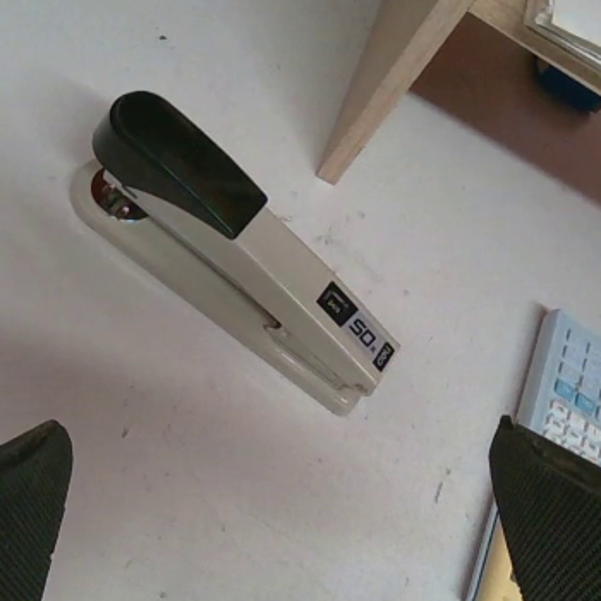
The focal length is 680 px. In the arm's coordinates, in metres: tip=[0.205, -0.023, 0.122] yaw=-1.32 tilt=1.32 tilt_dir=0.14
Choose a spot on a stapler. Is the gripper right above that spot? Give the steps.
Stapler: pixel (162, 193)
Spot straight below the gripper: (162, 522)
Error right in the picture ≈ -0.018 m
Error up in the picture ≈ 0.110 m
Picture right, in the arm's axes = (cos(yaw), sin(yaw)) = (cos(-1.32), sin(-1.32)) = (0.248, -0.969)
Picture up, in the arm's axes = (-sin(yaw), cos(yaw)) = (0.969, 0.248)
Move = error right × picture right + error up × picture up = -0.018 × (0.248, -0.969) + 0.110 × (0.969, 0.248) = (0.102, 0.045) m
Goal = tip + move = (0.205, -0.023) + (0.102, 0.045) = (0.307, 0.022) m
Length of the move = √(0.102² + 0.045²) = 0.111 m
Lined up (within 0.02 m)? 0.111 ≥ 0.02, so no
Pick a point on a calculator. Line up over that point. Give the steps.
Calculator: pixel (589, 399)
Spot straight below the gripper: (162, 522)
Error right in the picture ≈ 0.204 m
Error up in the picture ≈ 0.070 m
Picture right, in the arm's axes = (cos(yaw), sin(yaw)) = (cos(-1.32), sin(-1.32)) = (0.248, -0.969)
Picture up, in the arm's axes = (-sin(yaw), cos(yaw)) = (0.969, 0.248)
Move = error right × picture right + error up × picture up = 0.204 × (0.248, -0.969) + 0.070 × (0.969, 0.248) = (0.118, -0.180) m
Goal = tip + move = (0.205, -0.023) + (0.118, -0.180) = (0.323, -0.203) m
Length of the move = √(0.118² + (-0.180)²) = 0.215 m
Already lined up (within 0.02 m)? 0.215 ≥ 0.02, so no
